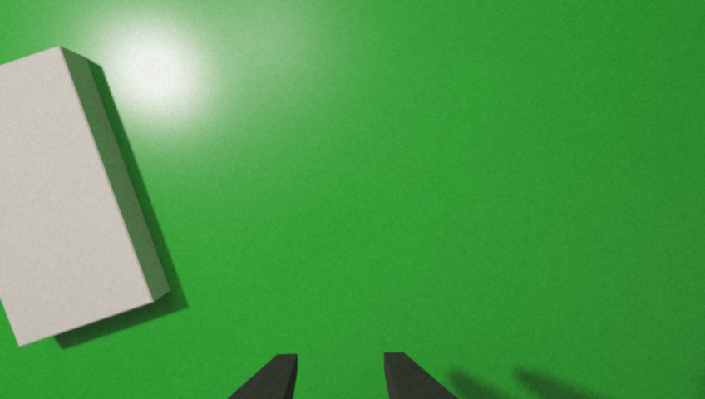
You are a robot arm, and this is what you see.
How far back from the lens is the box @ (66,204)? About 27.1 cm
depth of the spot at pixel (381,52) About 29.9 cm
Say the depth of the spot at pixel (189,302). About 30.4 cm
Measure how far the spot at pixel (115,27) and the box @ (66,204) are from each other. About 10.6 cm
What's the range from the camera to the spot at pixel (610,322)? About 31.1 cm
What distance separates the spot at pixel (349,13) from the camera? About 29.7 cm
